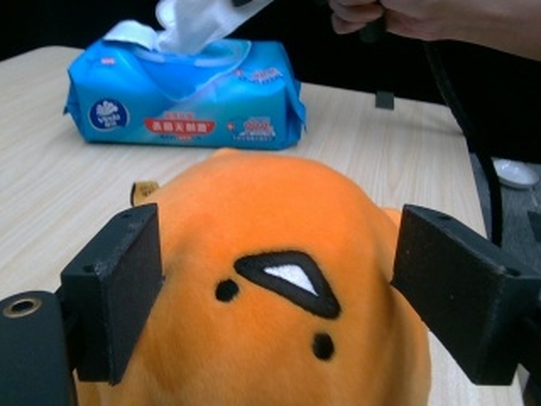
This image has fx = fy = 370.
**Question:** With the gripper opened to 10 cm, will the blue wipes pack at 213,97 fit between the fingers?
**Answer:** yes

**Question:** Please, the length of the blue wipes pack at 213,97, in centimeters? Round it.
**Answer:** about 20 cm

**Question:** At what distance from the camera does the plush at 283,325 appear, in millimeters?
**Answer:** about 78 mm

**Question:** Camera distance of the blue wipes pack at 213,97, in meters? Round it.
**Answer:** about 0.31 m

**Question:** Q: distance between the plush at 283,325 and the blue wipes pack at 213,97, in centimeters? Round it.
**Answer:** about 26 cm

